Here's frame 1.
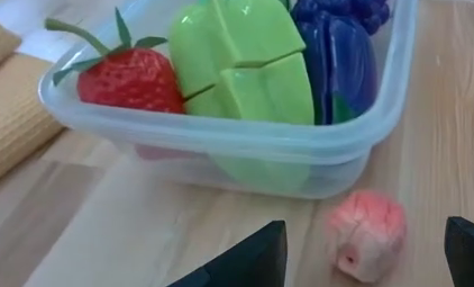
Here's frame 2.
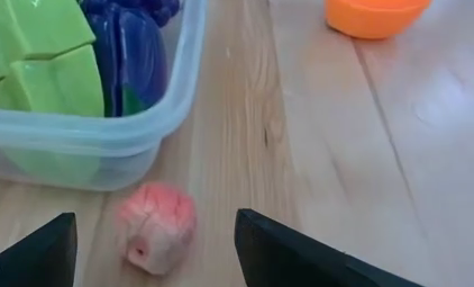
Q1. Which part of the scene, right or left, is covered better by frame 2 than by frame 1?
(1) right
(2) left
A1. 1

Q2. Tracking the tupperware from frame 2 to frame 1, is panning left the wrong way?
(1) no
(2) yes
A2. 2

